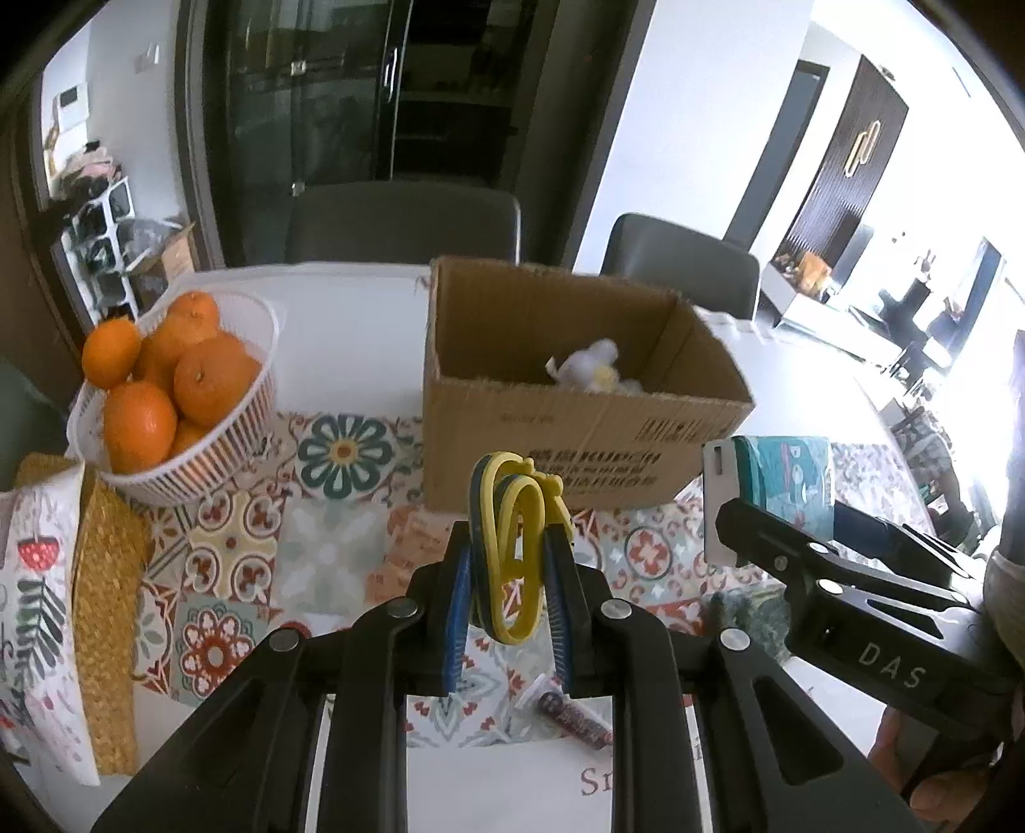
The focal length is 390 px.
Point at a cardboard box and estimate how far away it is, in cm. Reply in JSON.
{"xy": [621, 452], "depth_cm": 26.9}
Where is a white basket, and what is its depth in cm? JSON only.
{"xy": [186, 478], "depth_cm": 24.6}
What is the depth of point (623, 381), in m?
0.41
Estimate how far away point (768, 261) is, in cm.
218.0
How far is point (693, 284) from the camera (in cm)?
65.3
